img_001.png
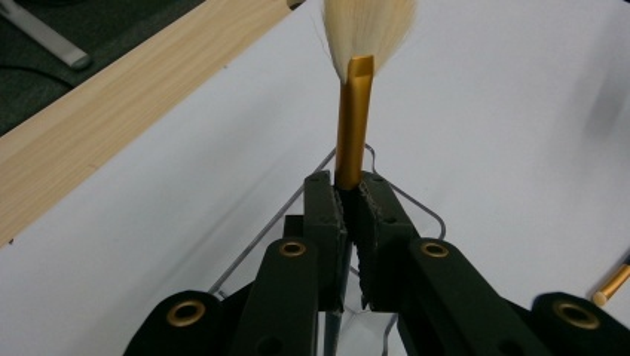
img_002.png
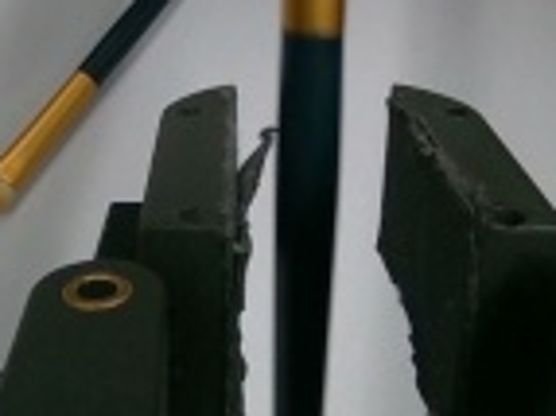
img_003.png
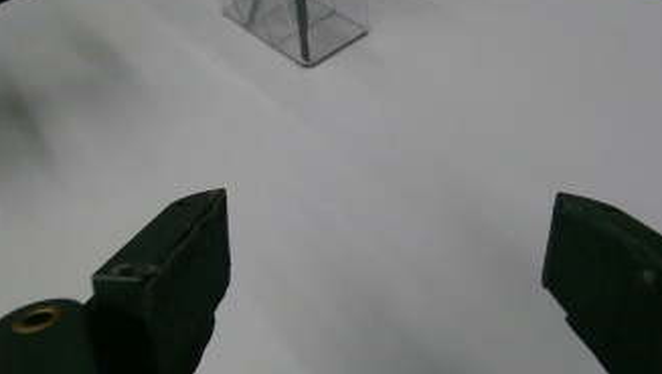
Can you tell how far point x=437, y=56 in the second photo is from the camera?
About 24.3cm.
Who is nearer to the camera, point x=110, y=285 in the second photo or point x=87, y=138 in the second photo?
Point x=110, y=285 in the second photo.
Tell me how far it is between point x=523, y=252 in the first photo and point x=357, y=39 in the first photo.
About 22.9cm.
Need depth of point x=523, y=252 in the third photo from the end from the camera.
About 23.7cm.
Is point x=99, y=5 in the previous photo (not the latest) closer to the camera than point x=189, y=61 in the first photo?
Yep.
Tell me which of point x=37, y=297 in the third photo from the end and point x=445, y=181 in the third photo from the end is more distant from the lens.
Point x=445, y=181 in the third photo from the end.
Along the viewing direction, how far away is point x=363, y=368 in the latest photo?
About 17.1cm.
